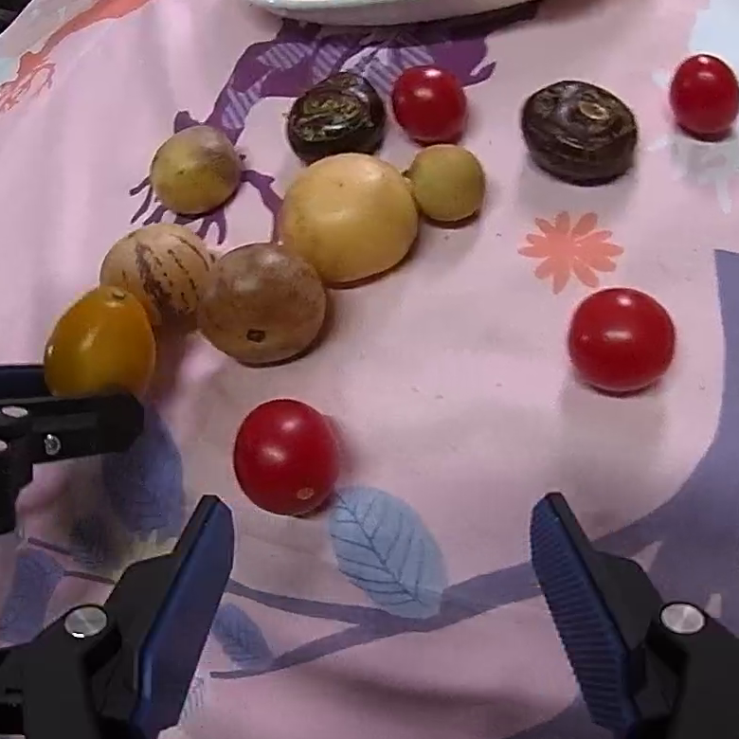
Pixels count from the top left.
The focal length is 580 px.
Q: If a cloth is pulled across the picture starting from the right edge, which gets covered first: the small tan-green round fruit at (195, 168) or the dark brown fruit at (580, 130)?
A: The dark brown fruit
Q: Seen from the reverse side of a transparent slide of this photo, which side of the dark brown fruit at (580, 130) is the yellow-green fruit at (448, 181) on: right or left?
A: Right
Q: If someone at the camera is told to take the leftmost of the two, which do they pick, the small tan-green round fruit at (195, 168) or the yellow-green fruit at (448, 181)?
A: The small tan-green round fruit
